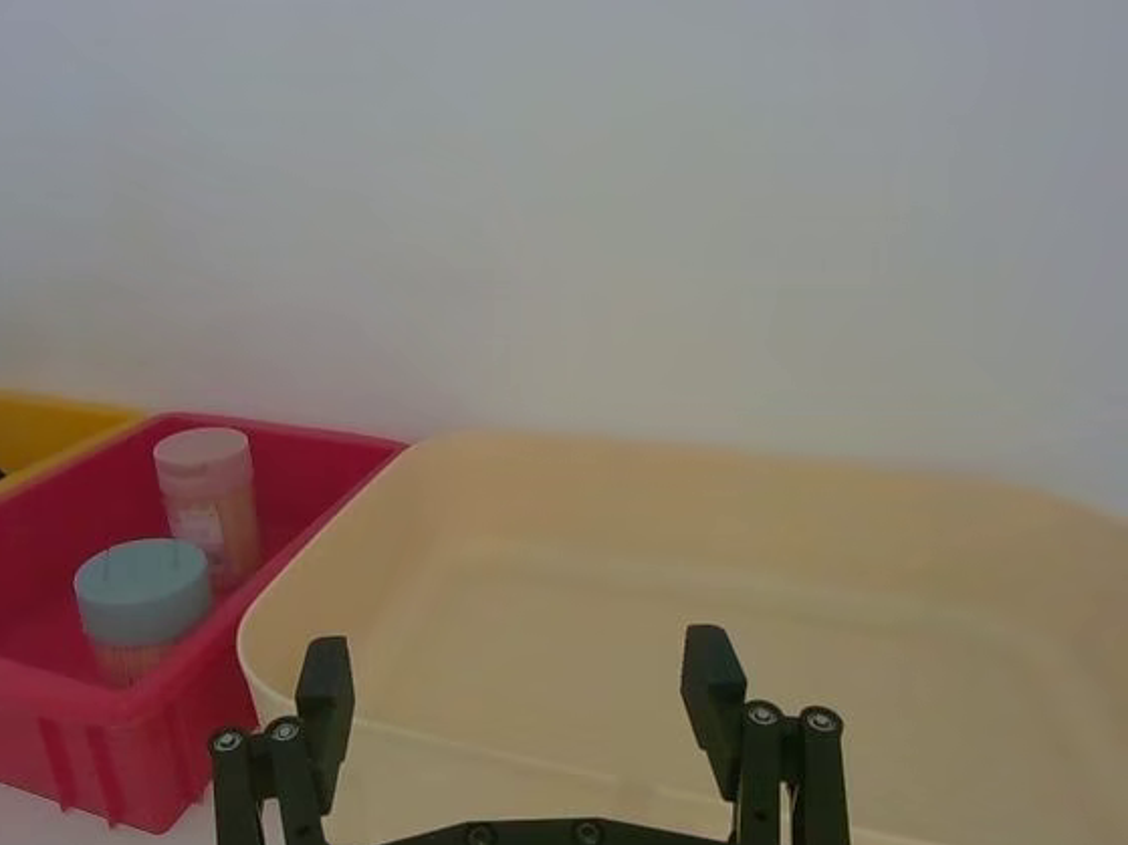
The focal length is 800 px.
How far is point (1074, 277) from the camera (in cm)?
35.5
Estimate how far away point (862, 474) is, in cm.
41.2
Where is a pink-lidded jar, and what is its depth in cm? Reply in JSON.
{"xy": [202, 464], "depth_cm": 40.9}
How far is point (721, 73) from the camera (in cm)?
36.5
